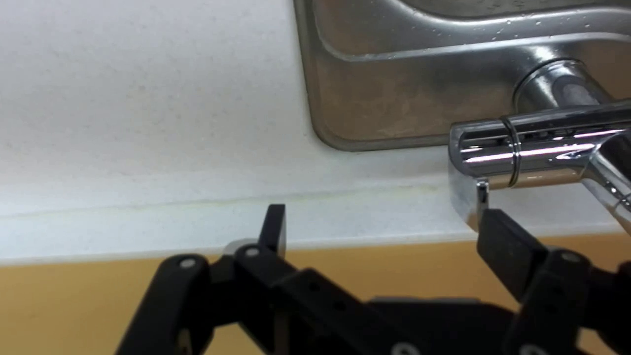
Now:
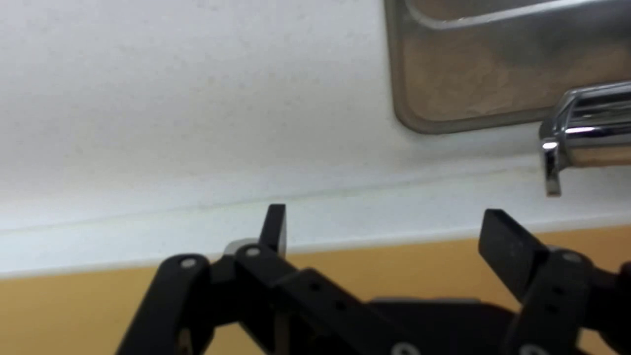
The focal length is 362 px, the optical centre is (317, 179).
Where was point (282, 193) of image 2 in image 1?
[211, 196]
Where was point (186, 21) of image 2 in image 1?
[116, 35]
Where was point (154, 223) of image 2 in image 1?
[85, 220]
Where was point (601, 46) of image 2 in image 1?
[482, 87]
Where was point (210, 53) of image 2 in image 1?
[140, 65]
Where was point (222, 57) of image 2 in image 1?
[151, 70]
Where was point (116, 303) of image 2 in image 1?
[38, 298]
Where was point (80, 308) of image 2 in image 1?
out of view
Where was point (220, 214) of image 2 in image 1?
[151, 214]
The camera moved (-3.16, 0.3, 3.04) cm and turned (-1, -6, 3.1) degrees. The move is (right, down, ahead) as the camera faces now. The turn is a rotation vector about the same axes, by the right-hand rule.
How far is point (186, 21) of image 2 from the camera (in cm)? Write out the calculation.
In image 1: (116, 35)
Lens distortion: small
Without the rotation = (116, 35) rotated by (1, 6, -3.1) degrees = (155, 45)
Shift in x = 155 - 186 = -31 px
Pixels from centre = 155 - 317 = -162 px
Depth = (focal length * move right - pixels from centre * move ahead) / shift = (362 * (-3.16) - (-162) * 3.04) / (-31) = (-1143.92 - (-492.48)) / (-31) = -651.44 / (-31) = 21.0 cm
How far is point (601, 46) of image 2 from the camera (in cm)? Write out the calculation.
In image 1: (482, 87)
Lens distortion: small
Without the rotation = (482, 87) rotated by (1, 6, -3.1) degrees = (525, 65)
Shift in x = 525 - 601 = -76 px
Pixels from centre = 525 - 317 = 208 px
Depth = (focal length * move right - pixels from centre * move ahead) / shift = (362 * (-3.16) - 208 * 3.04) / (-76) = (-1143.92 - 632.32) / (-76) = -1776.24 / (-76) = 23.4 cm
